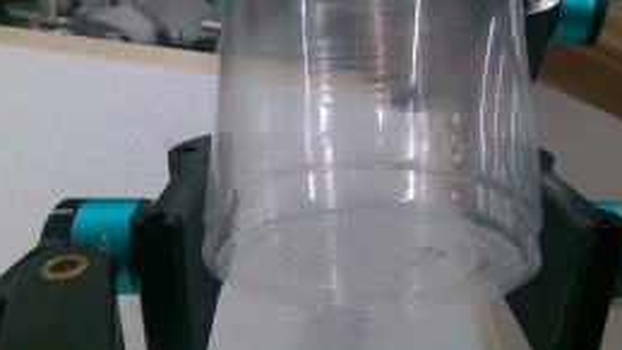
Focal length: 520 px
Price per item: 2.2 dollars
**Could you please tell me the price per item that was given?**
The price per item is 2.2 dollars.

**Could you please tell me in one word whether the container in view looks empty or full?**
Empty

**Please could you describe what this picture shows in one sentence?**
A clear plastic cup sits between the black fingers of a gripper with teal parts, above a white surface with a blurry background behind it.

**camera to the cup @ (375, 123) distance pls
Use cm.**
In camera coordinates, the cup @ (375, 123) has a depth of 8.1cm.

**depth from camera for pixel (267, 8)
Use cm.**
The depth of pixel (267, 8) is 8.8cm.

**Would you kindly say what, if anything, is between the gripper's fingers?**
A clear plastic cup is between the gripper's fingers.

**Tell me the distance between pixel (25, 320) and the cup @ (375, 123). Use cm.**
In the real scene, pixel (25, 320) and the cup @ (375, 123) are separated by 5.4cm, point to point.

